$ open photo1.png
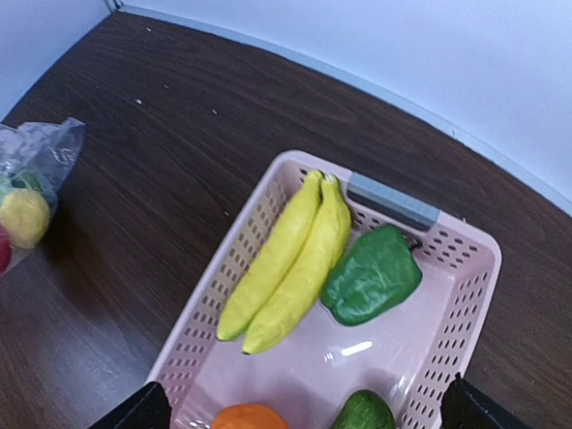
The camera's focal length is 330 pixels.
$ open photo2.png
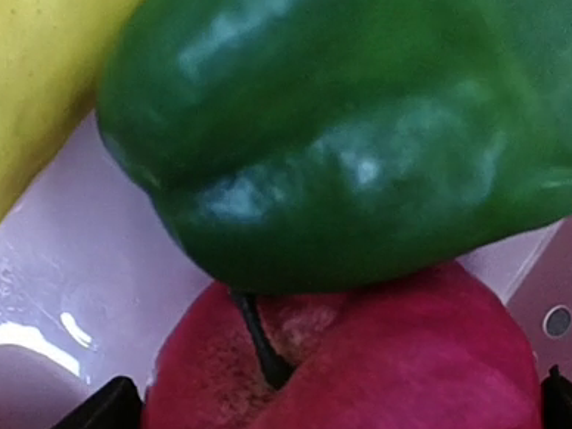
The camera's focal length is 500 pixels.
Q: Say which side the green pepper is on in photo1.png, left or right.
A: right
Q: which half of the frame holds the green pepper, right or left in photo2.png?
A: right
